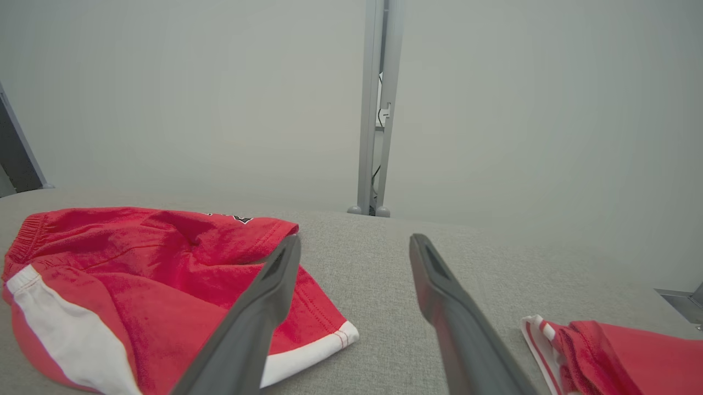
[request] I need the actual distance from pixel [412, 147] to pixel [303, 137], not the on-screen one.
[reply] 10.2 inches
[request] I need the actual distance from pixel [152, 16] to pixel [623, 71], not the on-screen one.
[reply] 38.6 inches
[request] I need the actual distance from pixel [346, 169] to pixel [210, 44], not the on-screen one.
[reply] 15.8 inches
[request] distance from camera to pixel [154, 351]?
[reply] 6.9 inches
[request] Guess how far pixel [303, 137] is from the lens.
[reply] 25.5 inches
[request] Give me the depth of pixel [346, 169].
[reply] 26.5 inches
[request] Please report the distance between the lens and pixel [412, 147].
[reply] 25.3 inches
